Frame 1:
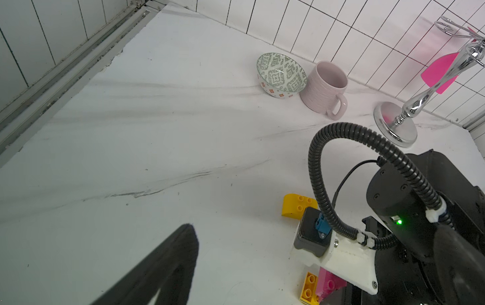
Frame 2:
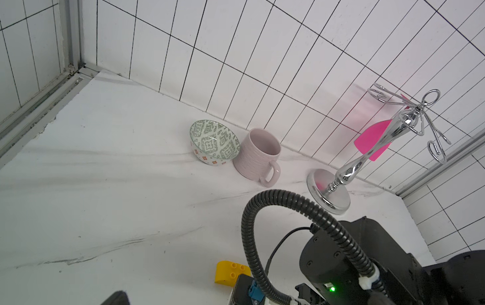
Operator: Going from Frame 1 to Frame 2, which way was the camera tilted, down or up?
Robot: up
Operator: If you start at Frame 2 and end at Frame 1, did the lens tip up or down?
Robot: down
